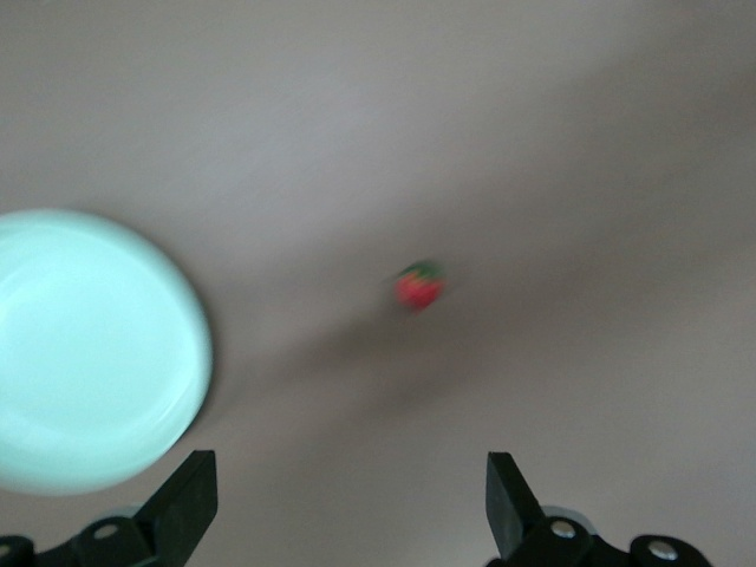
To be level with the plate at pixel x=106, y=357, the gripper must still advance 17.7 centimetres.
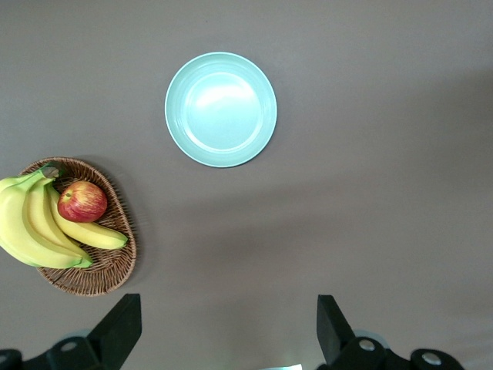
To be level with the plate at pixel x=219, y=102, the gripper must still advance 39.4 centimetres.
